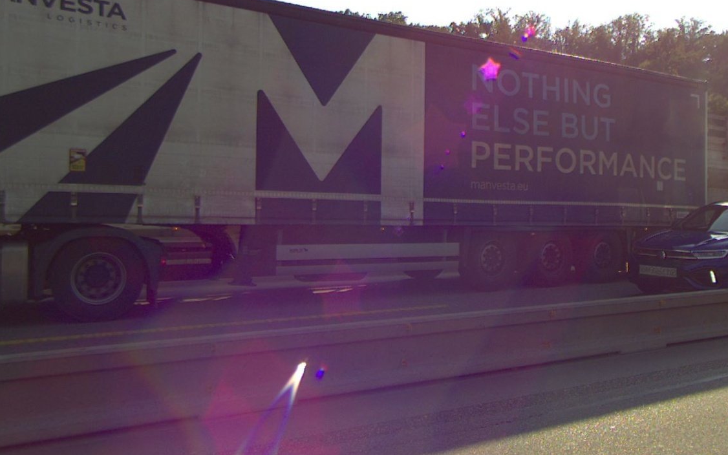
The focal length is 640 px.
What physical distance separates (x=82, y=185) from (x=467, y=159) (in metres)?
5.49

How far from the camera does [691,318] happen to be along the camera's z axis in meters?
6.71

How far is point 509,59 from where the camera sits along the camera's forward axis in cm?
1038

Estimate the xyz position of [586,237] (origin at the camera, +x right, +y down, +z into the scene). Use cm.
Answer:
(408, 18, 1144)

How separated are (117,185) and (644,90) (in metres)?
9.57

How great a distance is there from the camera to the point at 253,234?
8.83 meters

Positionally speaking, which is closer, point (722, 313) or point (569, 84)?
point (722, 313)

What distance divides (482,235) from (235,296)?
3.98 meters

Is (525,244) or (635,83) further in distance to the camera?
(635,83)

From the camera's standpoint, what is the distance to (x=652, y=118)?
39.2ft

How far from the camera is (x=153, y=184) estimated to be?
8008 millimetres

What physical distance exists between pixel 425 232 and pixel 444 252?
530mm

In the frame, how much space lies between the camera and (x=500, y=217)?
1040 centimetres

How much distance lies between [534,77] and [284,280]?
5.48 m

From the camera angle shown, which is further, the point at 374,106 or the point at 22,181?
the point at 374,106

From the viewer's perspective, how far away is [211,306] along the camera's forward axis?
8383 millimetres

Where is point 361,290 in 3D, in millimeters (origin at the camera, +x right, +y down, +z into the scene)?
(-37, 922, 9815)

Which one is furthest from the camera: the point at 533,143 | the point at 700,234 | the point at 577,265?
the point at 577,265

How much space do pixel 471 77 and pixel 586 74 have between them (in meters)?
2.62

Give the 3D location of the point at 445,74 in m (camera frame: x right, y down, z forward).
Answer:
(1.29, -2.32, 9.85)

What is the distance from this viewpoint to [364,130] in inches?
365

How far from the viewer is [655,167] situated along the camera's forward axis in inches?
476

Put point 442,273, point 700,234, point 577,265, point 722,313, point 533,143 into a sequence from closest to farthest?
point 722,313 → point 700,234 → point 533,143 → point 577,265 → point 442,273
